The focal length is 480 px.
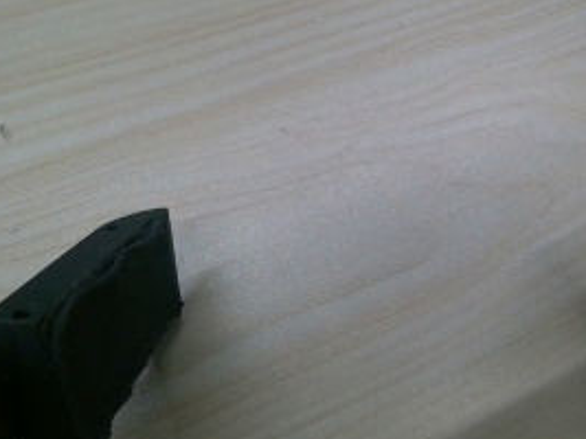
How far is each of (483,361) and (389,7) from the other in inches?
3.94

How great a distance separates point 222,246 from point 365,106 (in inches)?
1.97

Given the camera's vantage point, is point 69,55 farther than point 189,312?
Yes

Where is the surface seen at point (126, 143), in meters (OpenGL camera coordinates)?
(-0.041, 0.019, -0.123)

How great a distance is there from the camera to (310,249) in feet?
0.344

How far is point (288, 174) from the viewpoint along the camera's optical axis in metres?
0.114

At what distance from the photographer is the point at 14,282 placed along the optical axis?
10.9 centimetres

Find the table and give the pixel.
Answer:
(380, 77)

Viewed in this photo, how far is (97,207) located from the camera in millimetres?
116

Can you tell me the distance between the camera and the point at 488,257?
9.9 cm

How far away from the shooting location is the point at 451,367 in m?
0.090

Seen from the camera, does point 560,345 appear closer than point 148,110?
Yes

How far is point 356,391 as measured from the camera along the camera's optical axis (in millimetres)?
91

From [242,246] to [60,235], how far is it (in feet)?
0.135

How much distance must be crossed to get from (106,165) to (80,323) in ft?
0.212

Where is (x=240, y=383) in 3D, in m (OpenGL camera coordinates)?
(-0.010, -0.032, -0.095)

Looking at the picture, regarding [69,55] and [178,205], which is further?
[69,55]

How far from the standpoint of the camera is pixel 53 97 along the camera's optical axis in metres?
0.132
